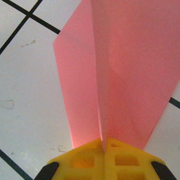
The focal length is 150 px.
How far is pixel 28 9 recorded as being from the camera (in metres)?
0.134

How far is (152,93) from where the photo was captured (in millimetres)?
97

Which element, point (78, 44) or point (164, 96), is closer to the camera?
point (164, 96)

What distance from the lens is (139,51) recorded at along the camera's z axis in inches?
4.12

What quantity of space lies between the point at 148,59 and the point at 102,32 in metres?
0.040

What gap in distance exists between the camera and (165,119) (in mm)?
95

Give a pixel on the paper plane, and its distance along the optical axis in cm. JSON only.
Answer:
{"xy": [130, 67], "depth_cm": 10.4}

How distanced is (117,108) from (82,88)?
0.095 ft

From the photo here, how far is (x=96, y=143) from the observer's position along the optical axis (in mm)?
81

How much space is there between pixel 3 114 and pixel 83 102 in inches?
2.54

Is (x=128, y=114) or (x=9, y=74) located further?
(x=9, y=74)

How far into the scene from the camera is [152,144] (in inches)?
3.67

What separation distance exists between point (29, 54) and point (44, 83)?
0.093 feet

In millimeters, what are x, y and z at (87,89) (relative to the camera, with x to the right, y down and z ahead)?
(-2, 0, 108)

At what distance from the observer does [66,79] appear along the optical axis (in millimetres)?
113

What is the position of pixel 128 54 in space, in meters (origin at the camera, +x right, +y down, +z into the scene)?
(0.028, -0.026, 0.106)

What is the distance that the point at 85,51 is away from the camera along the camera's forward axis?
114 millimetres

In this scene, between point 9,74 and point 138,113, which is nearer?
point 138,113
